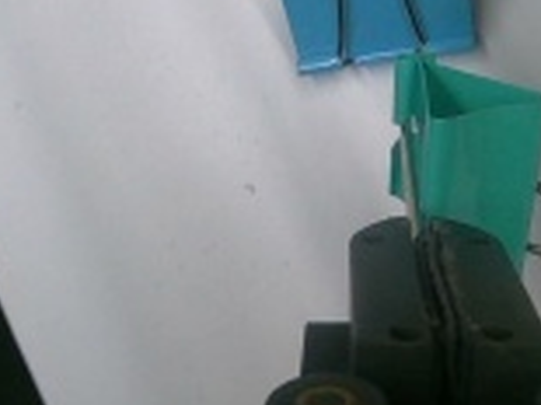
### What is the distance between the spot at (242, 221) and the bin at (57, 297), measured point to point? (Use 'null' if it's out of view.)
null

### What's the distance between the spot at (455, 225) and the spot at (54, 295)?
5 inches

### Is a teal binder clip visible?
yes

